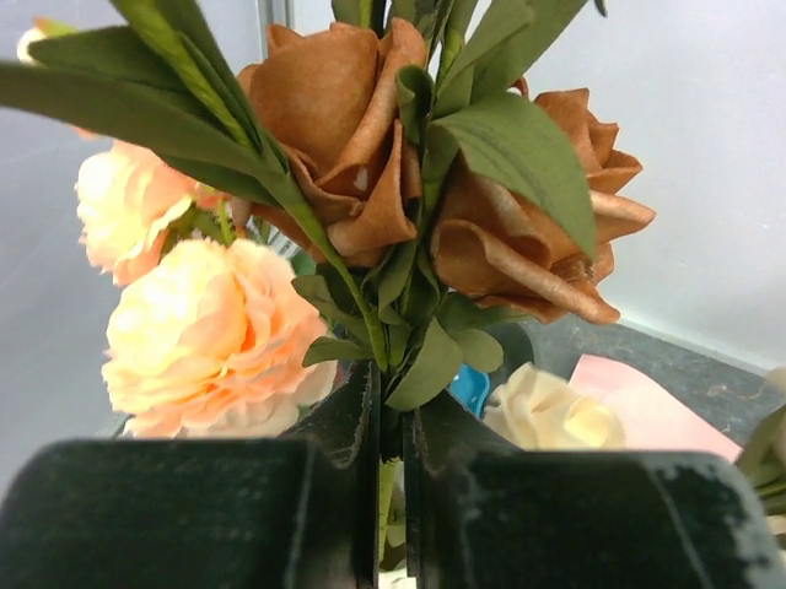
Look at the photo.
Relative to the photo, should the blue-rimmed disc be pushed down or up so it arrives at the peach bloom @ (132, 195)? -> Up
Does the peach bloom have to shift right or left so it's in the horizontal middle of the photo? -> Right
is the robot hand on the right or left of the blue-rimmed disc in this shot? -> Left
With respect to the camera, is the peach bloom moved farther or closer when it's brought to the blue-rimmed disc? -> Farther
